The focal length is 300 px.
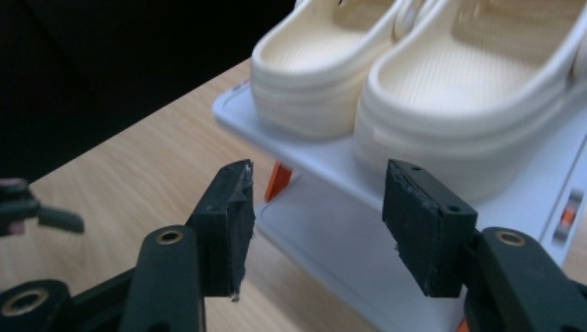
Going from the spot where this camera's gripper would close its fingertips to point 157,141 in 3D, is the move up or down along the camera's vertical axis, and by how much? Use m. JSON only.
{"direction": "up", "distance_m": 0.050}

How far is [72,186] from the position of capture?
0.460 metres

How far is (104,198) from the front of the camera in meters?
0.432

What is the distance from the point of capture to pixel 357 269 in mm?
303

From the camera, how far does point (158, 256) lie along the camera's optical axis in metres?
0.063

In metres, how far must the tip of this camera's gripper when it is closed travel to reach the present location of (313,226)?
0.240

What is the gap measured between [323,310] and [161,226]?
0.748 ft

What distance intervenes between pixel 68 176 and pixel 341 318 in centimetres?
46.7

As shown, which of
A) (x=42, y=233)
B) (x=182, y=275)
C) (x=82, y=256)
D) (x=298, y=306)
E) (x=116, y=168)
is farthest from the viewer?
(x=116, y=168)

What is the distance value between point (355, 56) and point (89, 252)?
38.6 centimetres

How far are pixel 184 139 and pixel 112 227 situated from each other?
176 millimetres

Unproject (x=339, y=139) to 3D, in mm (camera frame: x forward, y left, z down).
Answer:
(217, -34, -20)

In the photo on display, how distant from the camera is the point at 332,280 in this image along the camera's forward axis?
300 millimetres

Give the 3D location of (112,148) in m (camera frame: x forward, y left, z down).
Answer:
(0.512, 0.307, -0.031)

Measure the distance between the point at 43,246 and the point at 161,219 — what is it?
155mm

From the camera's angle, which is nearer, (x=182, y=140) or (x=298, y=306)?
(x=298, y=306)

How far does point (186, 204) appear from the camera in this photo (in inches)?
15.85

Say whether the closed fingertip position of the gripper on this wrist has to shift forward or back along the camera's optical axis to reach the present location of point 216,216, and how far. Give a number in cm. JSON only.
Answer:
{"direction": "back", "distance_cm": 3.9}

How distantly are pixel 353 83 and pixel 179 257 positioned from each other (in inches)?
6.74

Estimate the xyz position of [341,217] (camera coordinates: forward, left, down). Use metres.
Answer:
(0.347, -0.057, 0.059)

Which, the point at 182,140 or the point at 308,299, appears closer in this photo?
the point at 308,299

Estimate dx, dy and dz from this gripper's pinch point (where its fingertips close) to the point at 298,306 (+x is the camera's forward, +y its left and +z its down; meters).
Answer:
(0.181, 0.003, 0.129)

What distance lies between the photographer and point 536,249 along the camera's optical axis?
2.57 inches

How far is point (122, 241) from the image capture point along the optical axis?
375mm

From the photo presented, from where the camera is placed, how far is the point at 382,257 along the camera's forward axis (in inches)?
12.12

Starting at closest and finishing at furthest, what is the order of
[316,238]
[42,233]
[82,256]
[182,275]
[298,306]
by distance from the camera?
[182,275] → [298,306] → [316,238] → [82,256] → [42,233]

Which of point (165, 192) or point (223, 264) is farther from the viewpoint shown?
point (165, 192)
